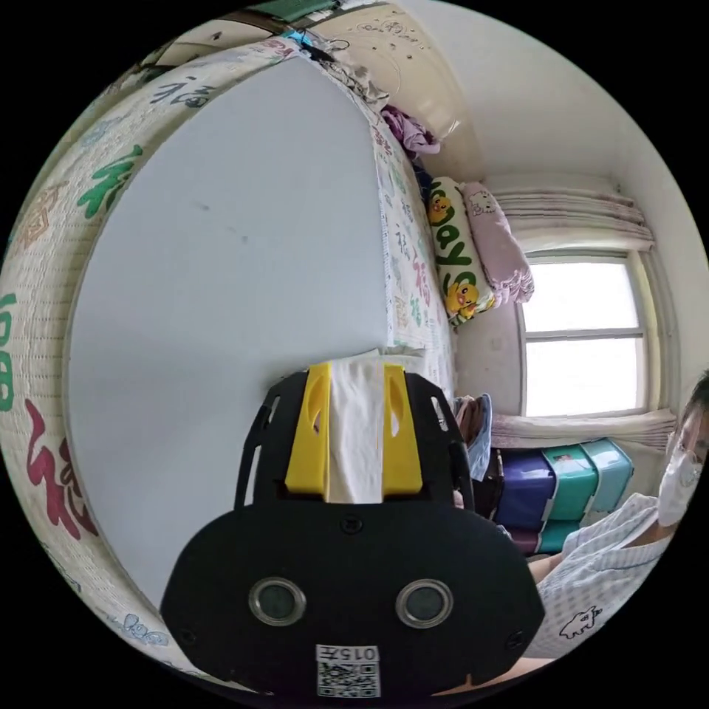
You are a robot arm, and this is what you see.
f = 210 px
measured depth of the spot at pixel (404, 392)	9.8 cm
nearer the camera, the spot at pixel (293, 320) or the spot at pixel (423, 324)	The spot at pixel (293, 320)
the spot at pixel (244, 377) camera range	14.6 cm
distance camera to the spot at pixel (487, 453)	71.4 cm
